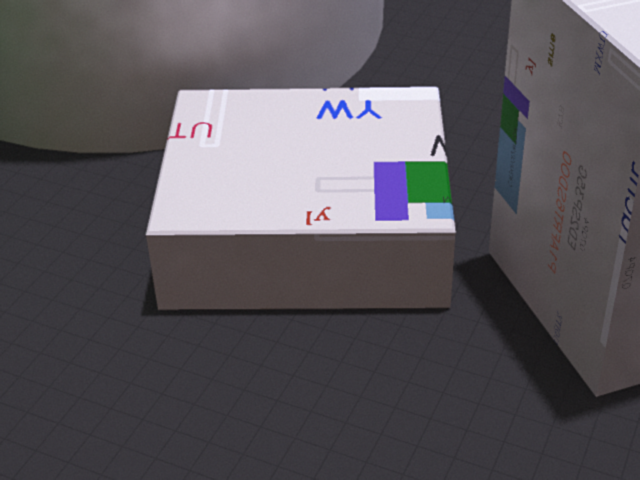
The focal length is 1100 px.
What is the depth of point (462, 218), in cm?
34.7
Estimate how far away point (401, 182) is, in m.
0.313
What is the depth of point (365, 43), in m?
0.418
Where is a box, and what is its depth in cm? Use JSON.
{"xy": [303, 201], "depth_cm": 30.7}
